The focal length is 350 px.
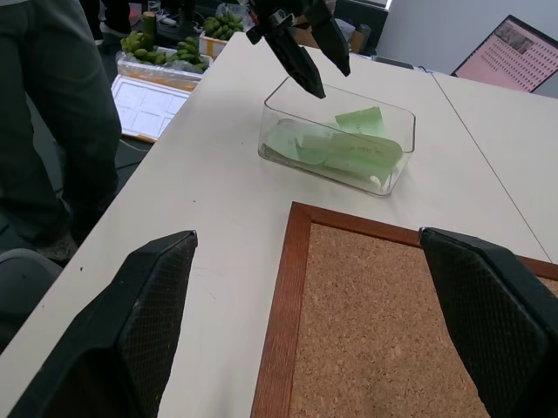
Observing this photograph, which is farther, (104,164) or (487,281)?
(104,164)

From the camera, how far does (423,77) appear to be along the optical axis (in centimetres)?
64.2

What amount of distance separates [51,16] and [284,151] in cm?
60.1

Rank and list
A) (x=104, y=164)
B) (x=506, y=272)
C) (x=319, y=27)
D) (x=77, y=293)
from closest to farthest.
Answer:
(x=506, y=272) → (x=77, y=293) → (x=319, y=27) → (x=104, y=164)

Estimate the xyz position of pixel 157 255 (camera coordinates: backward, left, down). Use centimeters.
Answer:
(-7.6, 2.6, 1.0)

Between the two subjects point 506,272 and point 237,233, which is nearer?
point 506,272

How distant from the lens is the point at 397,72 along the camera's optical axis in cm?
63.6

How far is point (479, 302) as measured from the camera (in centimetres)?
7.3

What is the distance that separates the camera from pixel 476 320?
0.074 m

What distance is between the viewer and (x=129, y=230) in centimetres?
24.7

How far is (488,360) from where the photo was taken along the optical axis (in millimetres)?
70

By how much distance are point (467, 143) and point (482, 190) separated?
0.116 metres

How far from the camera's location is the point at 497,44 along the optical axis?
119.0 centimetres

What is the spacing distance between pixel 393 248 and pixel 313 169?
0.371ft

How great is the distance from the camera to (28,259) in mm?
317

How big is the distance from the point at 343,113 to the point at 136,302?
348 millimetres

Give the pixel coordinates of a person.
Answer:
(52,131)

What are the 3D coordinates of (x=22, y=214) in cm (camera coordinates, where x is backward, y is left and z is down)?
(-86.4, 64.3, 1.3)
